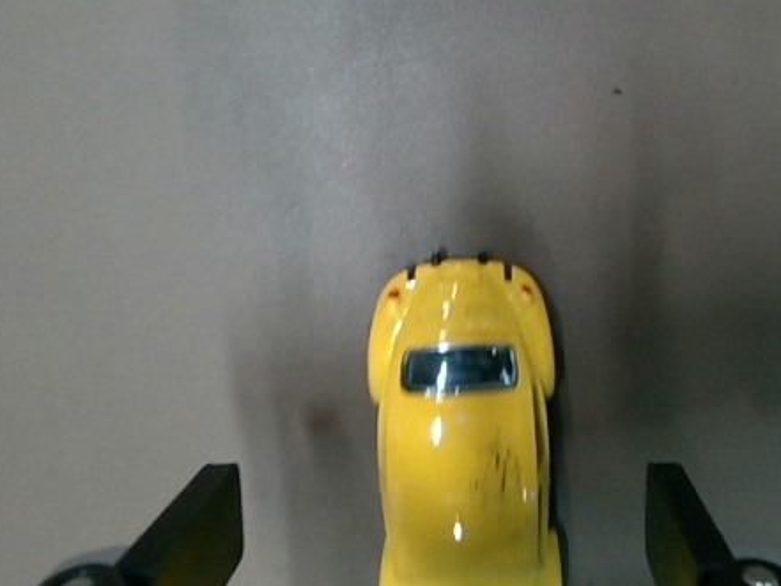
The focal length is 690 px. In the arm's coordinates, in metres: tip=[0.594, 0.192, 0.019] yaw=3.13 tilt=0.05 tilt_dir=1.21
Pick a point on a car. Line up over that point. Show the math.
Car: pixel (463, 448)
Spot straight below the gripper: (445, 476)
Gap right in the picture ≈ 0.005 m
Gap up in the picture ≈ 0.014 m
Picture right, in the arm's axes = (cos(yaw), sin(yaw)) = (cos(3.13), sin(3.13)) = (-1.000, 0.012)
Picture up, in the arm's axes = (-sin(yaw), cos(yaw)) = (-0.012, -1.000)
Move = gap right × picture right + gap up × picture up = 0.005 × (-1.000, 0.012) + 0.014 × (-0.012, -1.000) = (-0.005, -0.014) m
Goal = tip + move = (0.594, 0.192) + (-0.005, -0.014) = (0.589, 0.178) m
Length of the move = √((-0.005)² + (-0.014)²) = 0.015 m
Already lined up (within 0.02 m)? 0.015 < 0.02, so yes
